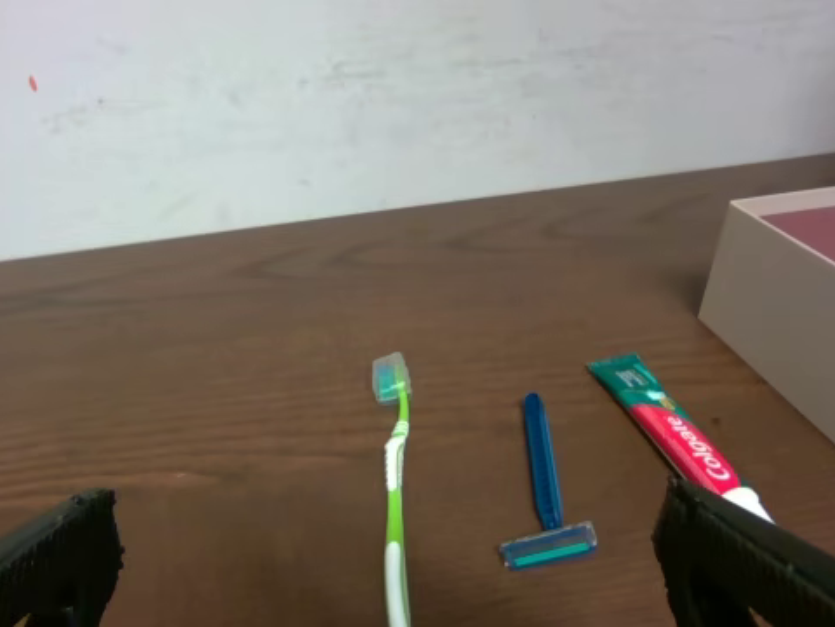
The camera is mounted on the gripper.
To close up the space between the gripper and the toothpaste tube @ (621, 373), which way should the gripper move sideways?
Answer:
Right.
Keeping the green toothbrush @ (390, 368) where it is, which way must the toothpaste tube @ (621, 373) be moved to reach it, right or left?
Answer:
Left.
